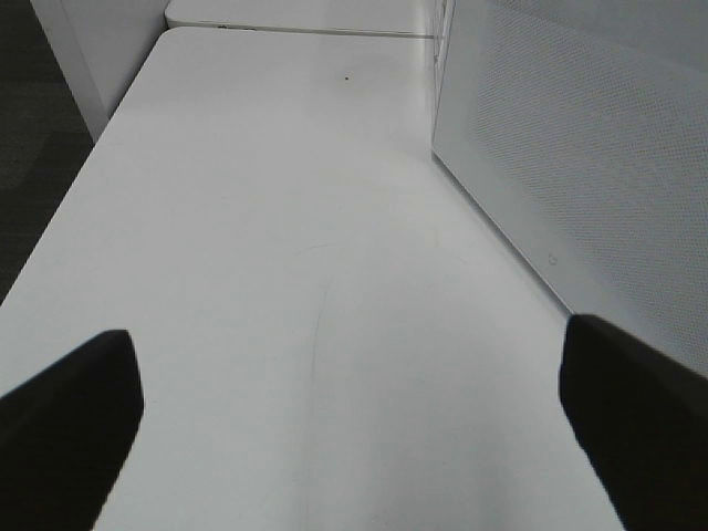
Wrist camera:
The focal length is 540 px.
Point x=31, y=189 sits 155.3 cm from the camera.
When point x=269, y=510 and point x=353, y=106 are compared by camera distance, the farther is point x=353, y=106.
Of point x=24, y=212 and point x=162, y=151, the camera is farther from point x=24, y=212.
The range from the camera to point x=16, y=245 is 141.7 cm.
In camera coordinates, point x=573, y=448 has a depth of 35.9 cm.
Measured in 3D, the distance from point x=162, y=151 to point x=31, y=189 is 122.8 cm.
